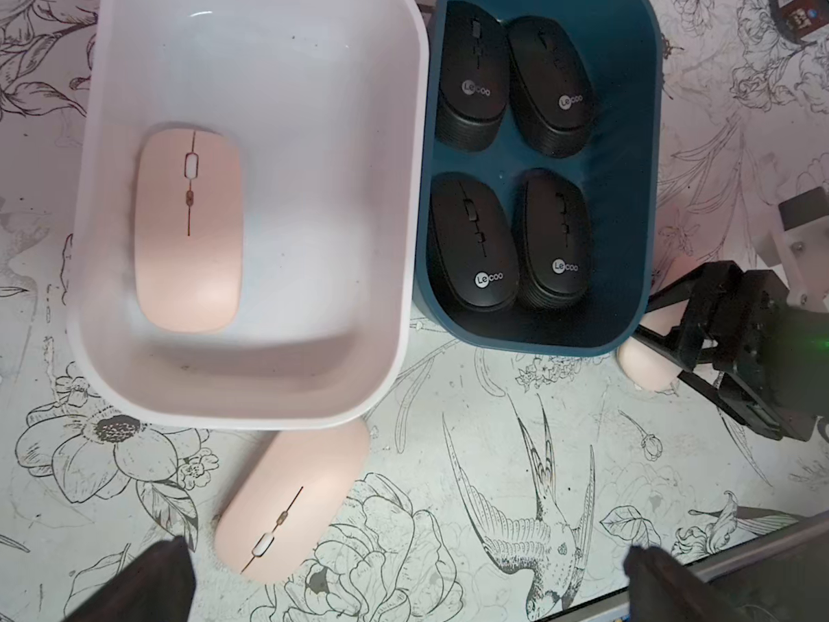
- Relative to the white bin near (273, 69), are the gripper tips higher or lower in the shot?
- Lower
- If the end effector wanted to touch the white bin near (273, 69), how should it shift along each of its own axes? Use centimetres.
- 9 centimeters left, 8 centimeters up, 27 centimeters forward
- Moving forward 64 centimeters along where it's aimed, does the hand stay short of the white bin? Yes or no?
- No
